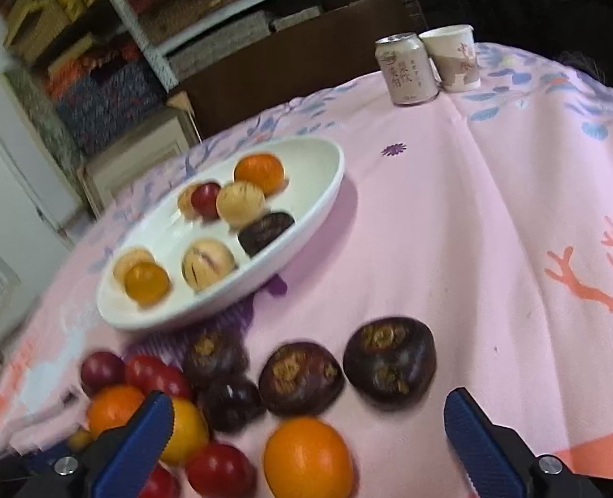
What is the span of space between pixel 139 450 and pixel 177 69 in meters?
1.39

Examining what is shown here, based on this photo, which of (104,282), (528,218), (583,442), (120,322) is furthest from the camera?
(104,282)

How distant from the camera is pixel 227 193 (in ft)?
0.95

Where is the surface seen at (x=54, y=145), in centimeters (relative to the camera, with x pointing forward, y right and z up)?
(126.3, -115.7, 52.8)

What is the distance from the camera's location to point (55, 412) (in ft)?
0.78

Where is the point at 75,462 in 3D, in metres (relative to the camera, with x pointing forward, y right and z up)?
(0.059, -0.057, -0.049)

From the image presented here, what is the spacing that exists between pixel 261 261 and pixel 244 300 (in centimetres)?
4.6

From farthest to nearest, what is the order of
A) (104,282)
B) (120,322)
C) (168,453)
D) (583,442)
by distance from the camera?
(104,282)
(120,322)
(168,453)
(583,442)

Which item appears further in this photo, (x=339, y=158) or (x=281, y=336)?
(x=339, y=158)

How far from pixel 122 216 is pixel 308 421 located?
1.848 feet

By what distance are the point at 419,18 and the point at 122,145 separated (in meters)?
1.20

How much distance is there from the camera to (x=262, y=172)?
0.31 metres

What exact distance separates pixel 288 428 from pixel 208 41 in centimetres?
132.5

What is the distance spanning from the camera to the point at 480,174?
9.41 inches

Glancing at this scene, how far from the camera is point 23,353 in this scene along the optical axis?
34.3 cm

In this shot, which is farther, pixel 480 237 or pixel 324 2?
pixel 324 2

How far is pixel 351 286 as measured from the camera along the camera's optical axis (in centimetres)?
21.1

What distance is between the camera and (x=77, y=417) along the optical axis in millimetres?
222

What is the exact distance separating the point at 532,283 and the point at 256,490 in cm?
16.6

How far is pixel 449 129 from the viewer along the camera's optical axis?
1.044 ft

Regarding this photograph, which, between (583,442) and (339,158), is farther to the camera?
(339,158)

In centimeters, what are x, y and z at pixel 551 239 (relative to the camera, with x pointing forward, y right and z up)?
(15.6, 13.2, 1.0)

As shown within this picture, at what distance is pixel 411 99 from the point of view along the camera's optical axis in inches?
15.82
